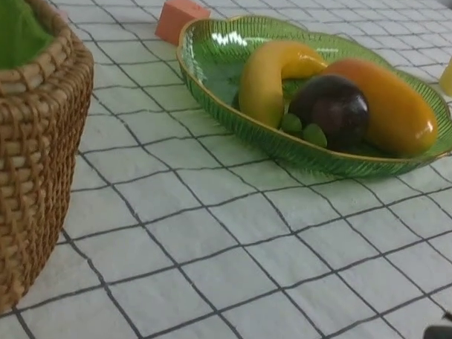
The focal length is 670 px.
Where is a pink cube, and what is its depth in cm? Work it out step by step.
Position in the image: (180, 10)
Edge pixels: (169, 41), (192, 0)
Apparent span = √((192 − 169)² + (41 − 0)²) = 47 px
True span ≈ 4.4 cm
Distance = focal length × true span / apparent span = 670 × 4.4 / 47 = 62.7 cm
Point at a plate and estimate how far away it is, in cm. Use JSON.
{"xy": [219, 42], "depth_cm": 61.6}
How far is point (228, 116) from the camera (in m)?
0.491
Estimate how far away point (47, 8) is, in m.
0.318
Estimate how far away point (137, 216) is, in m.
0.414
